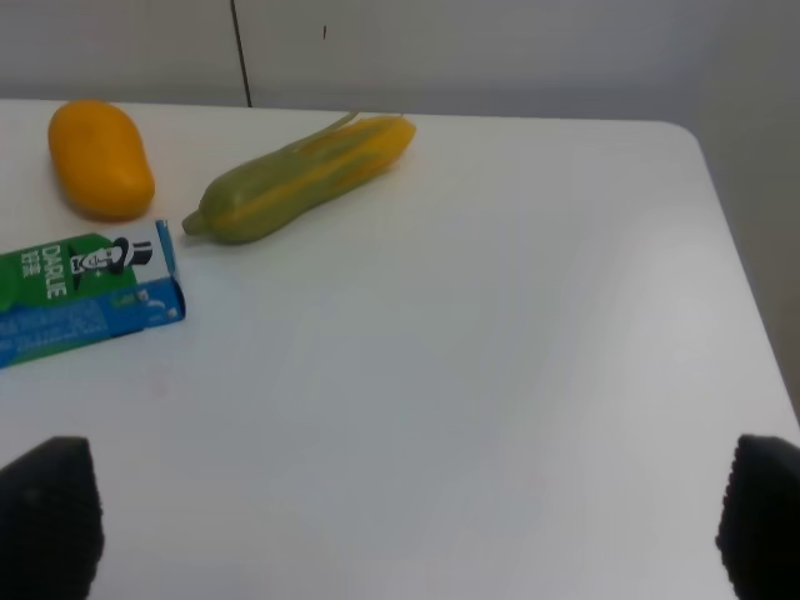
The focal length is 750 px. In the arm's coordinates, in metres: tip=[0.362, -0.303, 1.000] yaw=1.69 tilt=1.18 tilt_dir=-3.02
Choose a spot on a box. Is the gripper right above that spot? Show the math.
Box: at (90, 288)
Going straight down, the gripper lands: below the picture
Error right in the picture ≈ -0.194 m
Error up in the picture ≈ 0.274 m
Picture right, in the arm's axes = (cos(yaw), sin(yaw)) = (cos(1.69), sin(1.69)) = (-0.119, 0.993)
Picture up, in the arm's axes = (-sin(yaw), cos(yaw)) = (-0.993, -0.119)
Move = error right × picture right + error up × picture up = -0.194 × (-0.119, 0.993) + 0.274 × (-0.993, -0.119) = (-0.249, -0.225) m
Target = tip + move = (0.362, -0.303) + (-0.249, -0.225) = (0.113, -0.528) m
Length of the move = √((-0.249)² + (-0.225)²) = 0.336 m
Lined up (within 0.02 m)? 0.336 ≥ 0.02, so no
